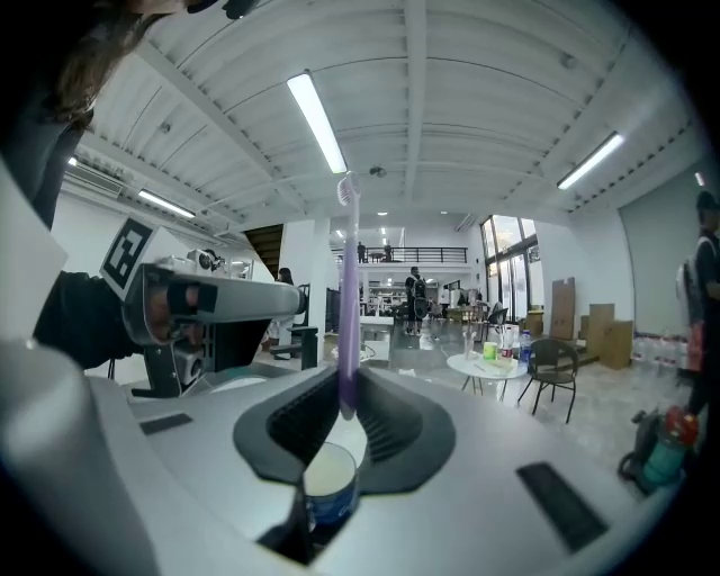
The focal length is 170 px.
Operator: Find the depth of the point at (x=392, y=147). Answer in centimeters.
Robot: About 168.5 cm.
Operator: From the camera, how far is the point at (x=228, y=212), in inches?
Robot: About 112.7 in.
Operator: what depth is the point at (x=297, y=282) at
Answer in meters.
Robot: About 3.110 m.
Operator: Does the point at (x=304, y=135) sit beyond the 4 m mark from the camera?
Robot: No.
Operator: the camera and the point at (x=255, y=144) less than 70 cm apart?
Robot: No.
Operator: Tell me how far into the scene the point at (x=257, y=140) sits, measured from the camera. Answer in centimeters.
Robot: About 145.4 cm.
